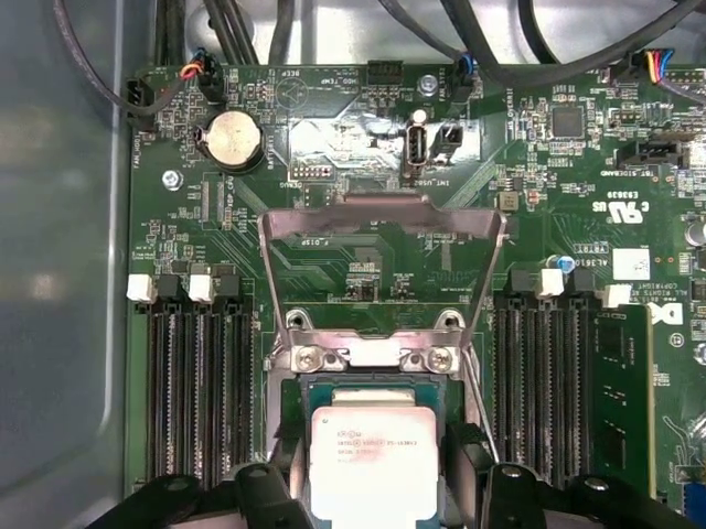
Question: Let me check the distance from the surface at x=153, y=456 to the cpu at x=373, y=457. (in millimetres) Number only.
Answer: 79

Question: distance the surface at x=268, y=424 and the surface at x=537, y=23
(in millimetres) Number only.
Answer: 190

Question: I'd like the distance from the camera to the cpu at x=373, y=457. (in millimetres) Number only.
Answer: 148

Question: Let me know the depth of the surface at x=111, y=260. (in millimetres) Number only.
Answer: 154

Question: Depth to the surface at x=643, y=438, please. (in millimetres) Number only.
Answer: 126

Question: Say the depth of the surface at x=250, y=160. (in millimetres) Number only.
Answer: 157

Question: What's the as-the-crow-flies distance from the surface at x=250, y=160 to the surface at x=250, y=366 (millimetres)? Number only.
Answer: 74

